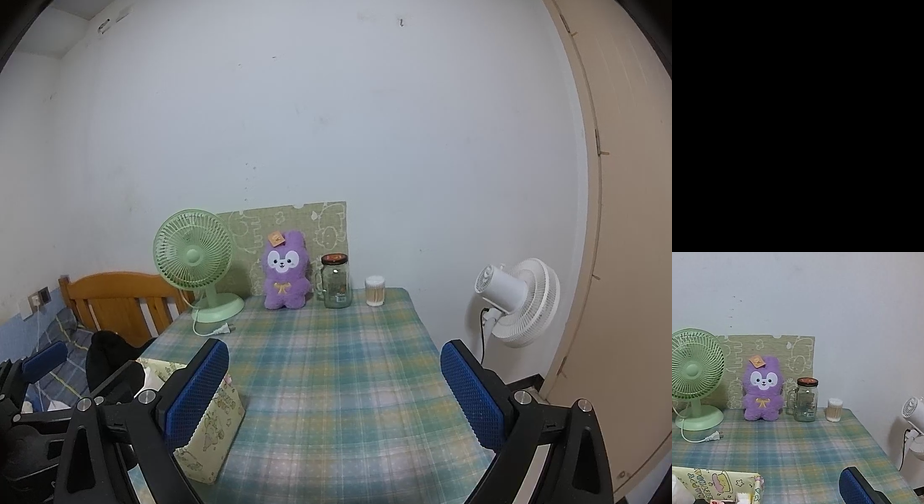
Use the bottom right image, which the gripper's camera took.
From the viewpoint, the cotton-swab tub at (834, 410) is farther than the green desk fan at (691, 384) by approximately 20cm.
Measured point to point, the cotton-swab tub at (834, 410) and the purple plush rabbit at (761, 389) are 26cm apart.
Seen from the camera, the purple plush rabbit at (761, 389) lies further off than pixel (696, 350) by about 17cm.
The plaid table at (783, 456) has a depth from the camera of 51cm.
Comparing how far pixel (752, 460) and pixel (805, 397) are from the camera, the nearer is pixel (752, 460).
